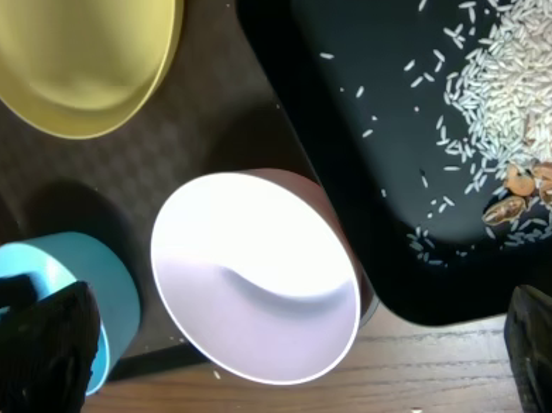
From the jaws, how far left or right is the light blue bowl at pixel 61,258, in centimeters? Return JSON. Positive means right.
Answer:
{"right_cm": -15.3}
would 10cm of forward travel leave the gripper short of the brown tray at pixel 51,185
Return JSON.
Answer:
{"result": true}
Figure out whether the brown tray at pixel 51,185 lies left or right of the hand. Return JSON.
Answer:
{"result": "left"}
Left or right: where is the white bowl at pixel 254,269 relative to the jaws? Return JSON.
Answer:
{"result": "left"}
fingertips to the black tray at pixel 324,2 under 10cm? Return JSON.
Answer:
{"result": false}
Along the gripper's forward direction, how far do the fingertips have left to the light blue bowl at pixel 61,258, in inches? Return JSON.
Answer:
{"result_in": 6.6}
